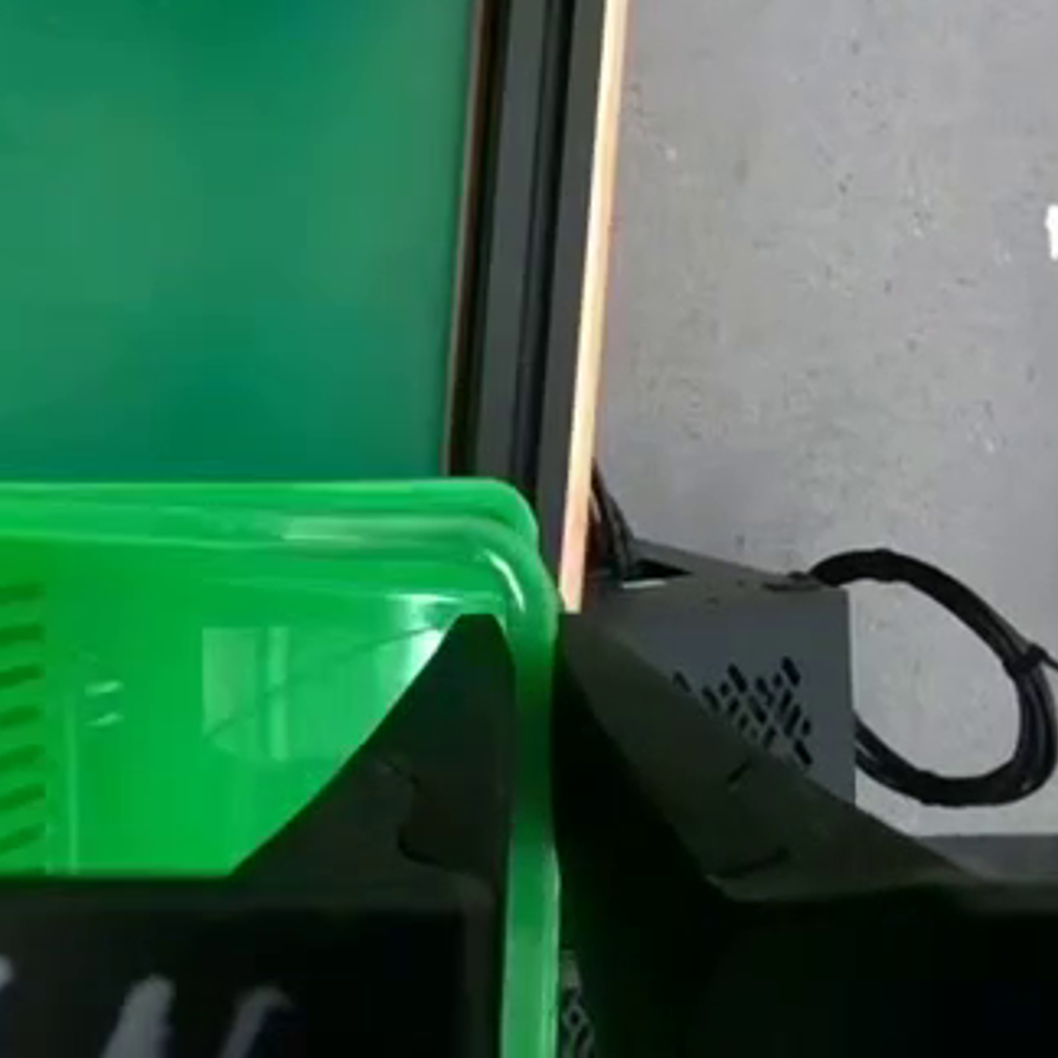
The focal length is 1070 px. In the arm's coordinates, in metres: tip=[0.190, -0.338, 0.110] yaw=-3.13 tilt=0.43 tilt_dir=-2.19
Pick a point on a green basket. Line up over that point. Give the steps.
Green basket: at (60, 677)
Going straight down, the gripper lands at: (324, 559)
Offset right in the picture: about -0.050 m
Offset up in the picture: about -0.016 m
Picture right, in the arm's axes = (cos(yaw), sin(yaw)) = (cos(-3.13), sin(-3.13)) = (-1.000, -0.012)
Picture up, in the arm's axes = (-sin(yaw), cos(yaw)) = (0.012, -1.000)
Move = offset right * picture right + offset up * picture up = -0.050 * (-1.000, -0.012) + (-0.016) * (0.012, -1.000) = (0.050, 0.017) m
Goal = tip + move = (0.190, -0.338) + (0.050, 0.017) = (0.240, -0.321) m
Length of the move = sqrt(0.050^2 + 0.017^2) = 0.053 m
Lined up before moving (within 0.02 m)? 0.053 >= 0.02, so no
